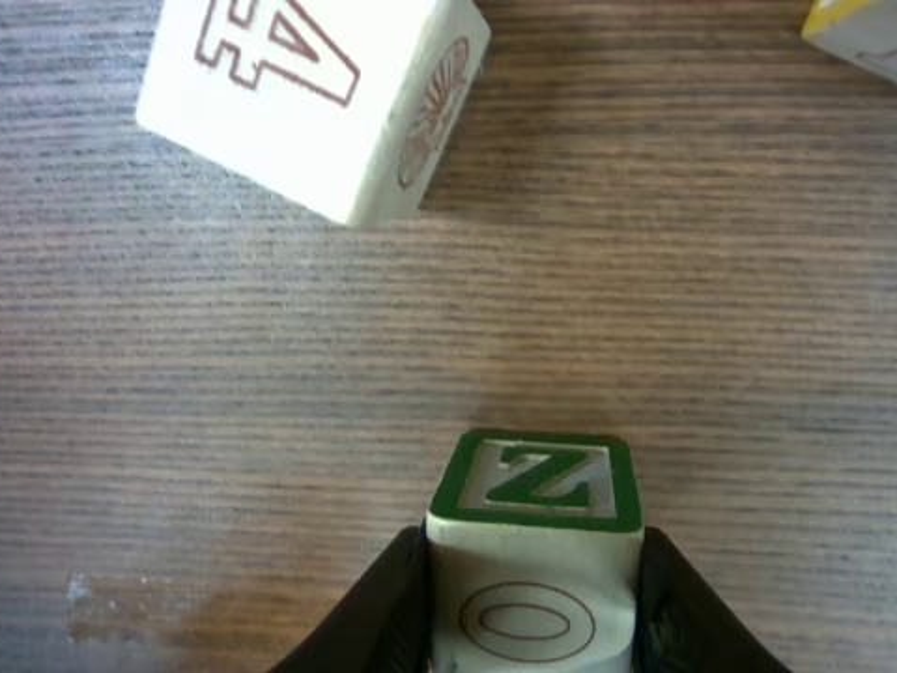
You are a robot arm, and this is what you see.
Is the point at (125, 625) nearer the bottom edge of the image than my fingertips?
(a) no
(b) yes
(b)
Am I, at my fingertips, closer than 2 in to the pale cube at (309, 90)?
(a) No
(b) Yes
(a)
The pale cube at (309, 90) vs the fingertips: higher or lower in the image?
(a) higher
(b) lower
(a)
